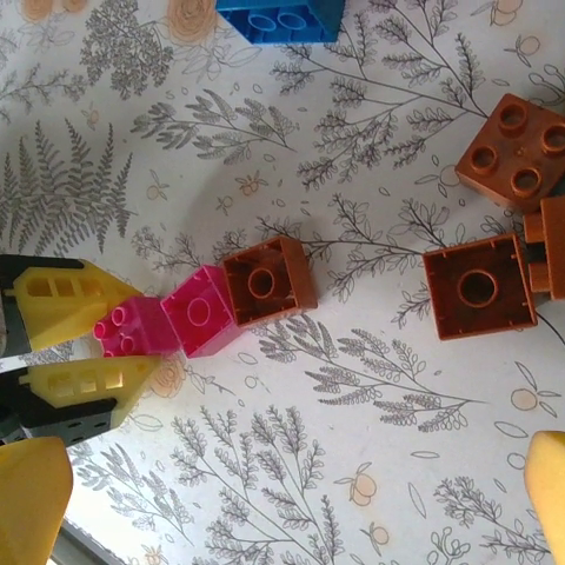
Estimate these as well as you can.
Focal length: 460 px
Q1. vertical offset, wrist-cam image, gripper line to the orange-brown lego at <520, 153>
Use mm. Return JSON. Use signs: + is up.
A1. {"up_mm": 46}

Q2. What forward distance along the approach axis separates the fingertips from the blue lego at <261, 20>? Use mm. Return JSON.
A2. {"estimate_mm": 173}

Q3. What's the fingertip-to-target distance if the target is the pink lego at <137, 328>? Use mm. Return JSON.
A3. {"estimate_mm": 155}

Q4. Which way and how far, horizontally and vertically, to line the fingers up with the blue lego at <261, 20>? Use mm. Return JSON. Positive means right and up.
A4. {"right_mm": -14, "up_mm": 92}

Q5. What's the along-axis gap between the gripper tips and the orange-brown lego at <520, 153>? Use mm. Return JSON.
A5. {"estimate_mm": 87}

Q6. Looking at the gripper, is the orange-brown lego at <520, 153> off to its left or its right? Return JSON.
A6. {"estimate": "right"}

